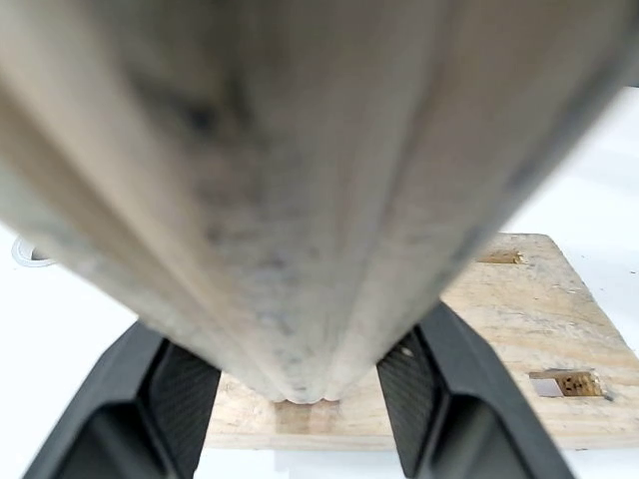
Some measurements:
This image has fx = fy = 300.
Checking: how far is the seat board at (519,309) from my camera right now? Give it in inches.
Roughly 4.9 in.
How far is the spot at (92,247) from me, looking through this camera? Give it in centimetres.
Roughly 4.1 cm.
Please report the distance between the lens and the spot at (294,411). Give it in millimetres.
Roughly 99 mm.
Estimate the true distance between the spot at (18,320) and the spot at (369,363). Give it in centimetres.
Roughly 22.5 cm.
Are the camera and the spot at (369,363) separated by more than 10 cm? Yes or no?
No.
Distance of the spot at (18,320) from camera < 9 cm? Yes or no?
No.
